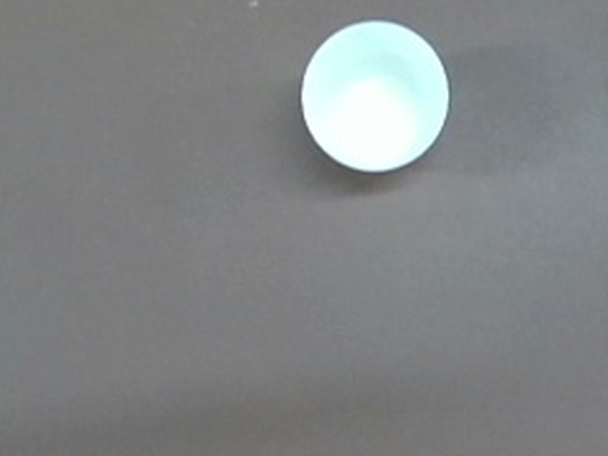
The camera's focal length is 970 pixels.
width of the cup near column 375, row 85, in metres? 0.076 m
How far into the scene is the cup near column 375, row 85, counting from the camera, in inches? 20.8 in
